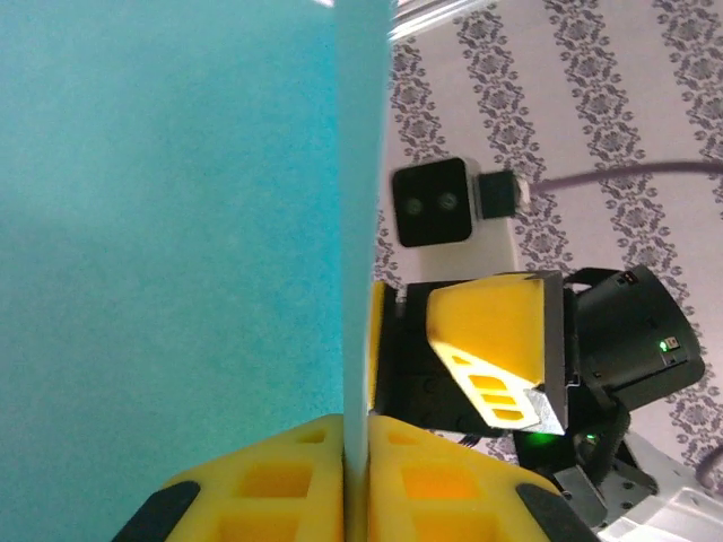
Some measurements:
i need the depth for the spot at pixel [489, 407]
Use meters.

~0.147 m

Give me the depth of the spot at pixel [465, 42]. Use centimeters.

~71.3 cm

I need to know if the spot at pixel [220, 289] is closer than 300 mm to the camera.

Yes

